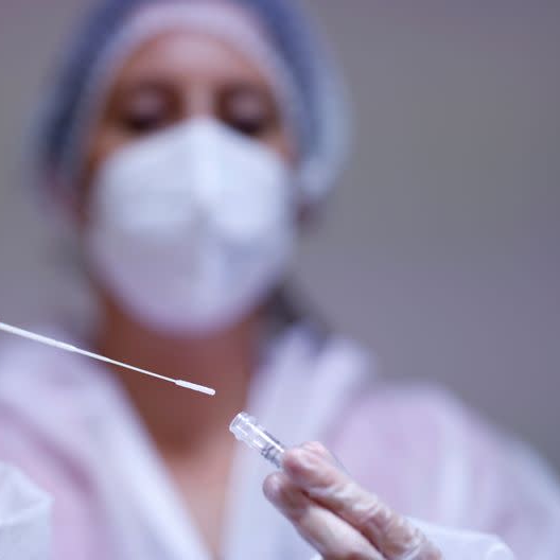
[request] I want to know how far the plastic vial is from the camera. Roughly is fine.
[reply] Roughly 512 millimeters from the viewpoint.
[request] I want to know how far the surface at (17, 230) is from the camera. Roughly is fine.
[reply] Roughly 1005 millimeters from the viewpoint.
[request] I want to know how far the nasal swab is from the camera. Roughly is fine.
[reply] Roughly 507 millimeters from the viewpoint.
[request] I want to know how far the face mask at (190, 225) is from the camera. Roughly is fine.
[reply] Roughly 702 millimeters from the viewpoint.
